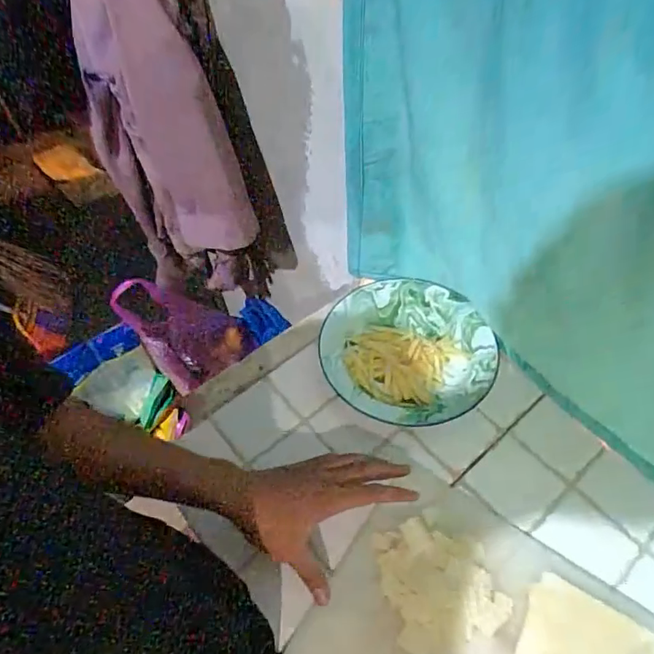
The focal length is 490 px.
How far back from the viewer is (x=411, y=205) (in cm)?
63.7

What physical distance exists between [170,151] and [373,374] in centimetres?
40.6

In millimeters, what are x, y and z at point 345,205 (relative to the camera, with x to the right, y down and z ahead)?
(27, -175, 700)

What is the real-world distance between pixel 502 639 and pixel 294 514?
8.44 inches

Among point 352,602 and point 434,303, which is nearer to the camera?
point 352,602

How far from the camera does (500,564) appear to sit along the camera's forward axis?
470 millimetres

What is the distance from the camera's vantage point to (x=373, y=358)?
613mm

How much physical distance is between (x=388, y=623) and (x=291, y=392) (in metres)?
0.282

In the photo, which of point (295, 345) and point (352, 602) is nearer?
point (352, 602)

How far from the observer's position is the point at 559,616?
44.1 centimetres

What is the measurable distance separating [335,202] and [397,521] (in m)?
0.438

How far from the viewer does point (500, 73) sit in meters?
0.445

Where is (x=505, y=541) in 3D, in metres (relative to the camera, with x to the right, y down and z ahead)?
(0.178, 0.214, 0.487)

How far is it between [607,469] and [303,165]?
51.9cm

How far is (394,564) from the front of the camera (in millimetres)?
471

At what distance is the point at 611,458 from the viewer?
21.13 inches

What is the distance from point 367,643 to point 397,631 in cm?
2.9

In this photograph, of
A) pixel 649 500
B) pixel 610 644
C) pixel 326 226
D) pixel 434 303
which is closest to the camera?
pixel 610 644

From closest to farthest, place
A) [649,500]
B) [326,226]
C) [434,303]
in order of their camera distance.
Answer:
[649,500]
[434,303]
[326,226]

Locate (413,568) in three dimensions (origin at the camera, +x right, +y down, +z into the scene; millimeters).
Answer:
(82, 230, 465)

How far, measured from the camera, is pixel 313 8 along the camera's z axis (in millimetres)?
697

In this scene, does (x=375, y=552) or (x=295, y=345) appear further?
(x=295, y=345)

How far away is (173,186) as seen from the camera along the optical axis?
0.715 metres
